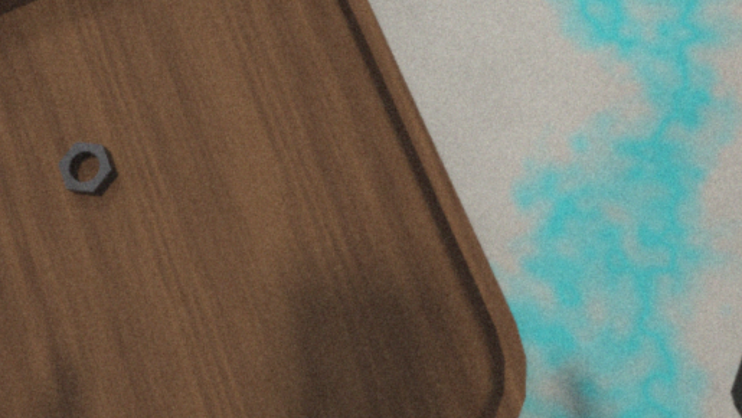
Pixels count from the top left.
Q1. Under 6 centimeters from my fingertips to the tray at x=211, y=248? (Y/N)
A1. N.

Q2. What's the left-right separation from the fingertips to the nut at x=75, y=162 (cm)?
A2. Left 4.0 centimeters.

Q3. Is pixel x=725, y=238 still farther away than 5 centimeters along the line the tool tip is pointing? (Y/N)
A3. Y.

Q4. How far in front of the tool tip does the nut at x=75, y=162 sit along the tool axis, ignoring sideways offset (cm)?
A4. 9.3 centimeters.

